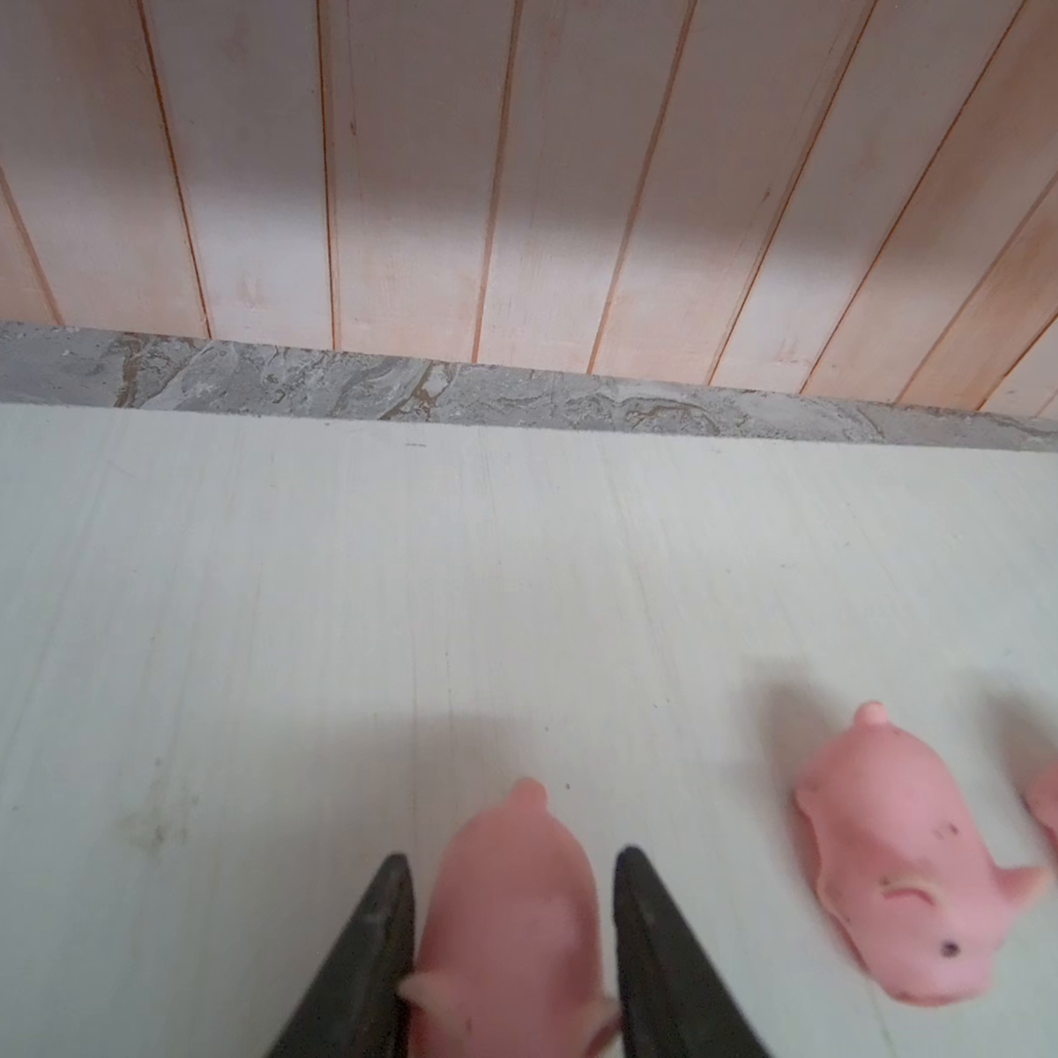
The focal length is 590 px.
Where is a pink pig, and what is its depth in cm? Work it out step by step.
Pixel: (916, 890)
Edge pixels: (841, 925), (965, 808)
Size in the image = √((965 - 841)² + (925 - 808)²) = 170 px
True size ≈ 3.2 cm
Depth = focal length × true size / size in the image = 590 × 3.2 / 170 = 11.1 cm
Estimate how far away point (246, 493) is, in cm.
15.8
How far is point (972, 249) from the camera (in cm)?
31.3
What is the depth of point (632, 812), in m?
0.13
